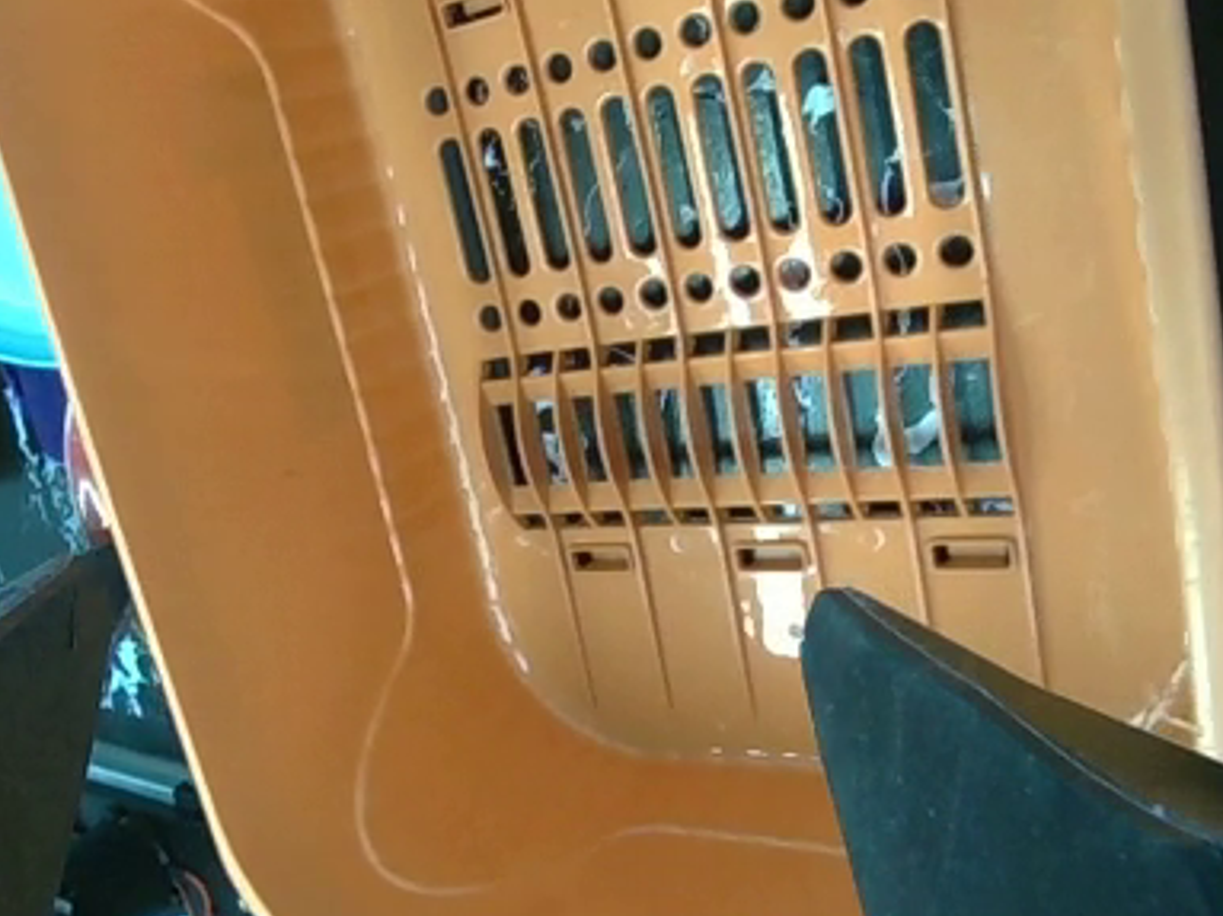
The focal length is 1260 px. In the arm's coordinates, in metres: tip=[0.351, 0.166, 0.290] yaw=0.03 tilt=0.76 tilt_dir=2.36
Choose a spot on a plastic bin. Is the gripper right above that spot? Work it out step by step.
Plastic bin: at (595, 122)
Spot straight below the gripper: (950, 247)
Offset right in the image ≈ -0.109 m
Offset up in the image ≈ 0.029 m
Image right, in the arm's axes = (cos(yaw), sin(yaw)) = (cos(0.03), sin(0.03)) = (1.000, 0.030)
Image up, in the arm's axes = (-sin(yaw), cos(yaw)) = (-0.030, 1.000)
Move = offset right × image right + offset up × image up = -0.109 × (1.000, 0.030) + 0.029 × (-0.030, 1.000) = (-0.110, 0.026) m
New position = tip + move = (0.351, 0.166) + (-0.110, 0.026) = (0.241, 0.192) m
Length of the move = √((-0.110)² + 0.026²) = 0.113 m
Lined up (within 0.02 m)? 0.113 ≥ 0.02, so no
